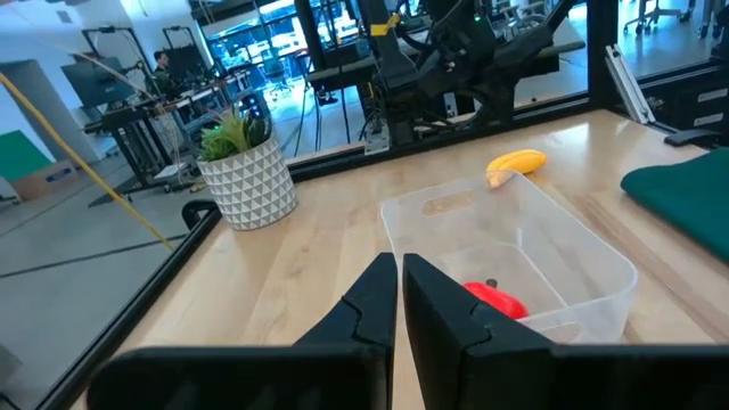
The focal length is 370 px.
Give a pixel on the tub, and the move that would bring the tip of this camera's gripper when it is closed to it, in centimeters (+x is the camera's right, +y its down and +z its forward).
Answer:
(514, 246), offset (14.1, 2.0, 26.8)

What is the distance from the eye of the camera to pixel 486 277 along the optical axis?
1.148 feet

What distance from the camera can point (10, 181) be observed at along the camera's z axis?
4.229 metres

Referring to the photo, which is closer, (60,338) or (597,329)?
(597,329)

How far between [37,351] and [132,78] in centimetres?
265.1

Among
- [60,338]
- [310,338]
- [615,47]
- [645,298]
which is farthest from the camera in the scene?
[60,338]

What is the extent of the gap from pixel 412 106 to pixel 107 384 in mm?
688

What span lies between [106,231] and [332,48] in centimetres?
310.5

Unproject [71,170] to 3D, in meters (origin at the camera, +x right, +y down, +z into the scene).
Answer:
(-3.803, -0.492, 4.682)

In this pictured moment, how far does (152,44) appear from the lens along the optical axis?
390.0 cm

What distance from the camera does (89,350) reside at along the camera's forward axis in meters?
0.388

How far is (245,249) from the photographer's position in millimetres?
531

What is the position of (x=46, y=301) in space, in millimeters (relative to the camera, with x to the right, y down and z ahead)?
(-2052, 592, 2330)

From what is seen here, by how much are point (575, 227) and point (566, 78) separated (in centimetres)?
70.6

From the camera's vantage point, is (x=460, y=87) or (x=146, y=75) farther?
(x=146, y=75)

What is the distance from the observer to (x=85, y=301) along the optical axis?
2191 mm

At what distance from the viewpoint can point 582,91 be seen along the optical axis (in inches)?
27.10

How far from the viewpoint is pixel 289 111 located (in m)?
4.465
